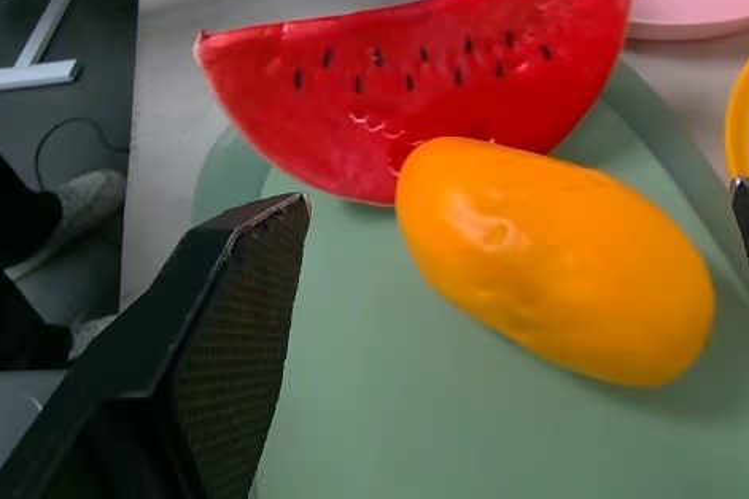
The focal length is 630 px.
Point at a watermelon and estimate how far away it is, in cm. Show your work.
Pixel: (500, 61)
Opposite edges: (240, 128), (615, 59)
Size in pixels = √((615 - 240)² + (128 - 59)²) = 381 px
True size ≈ 14.2 cm
Depth = focal length · true size / size in pixels = 630 · 14.2 / 381 = 23.5 cm
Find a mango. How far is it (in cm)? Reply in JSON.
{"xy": [543, 247], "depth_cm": 17.5}
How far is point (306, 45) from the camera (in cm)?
22.1
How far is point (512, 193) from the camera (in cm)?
18.6
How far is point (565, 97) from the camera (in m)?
0.241
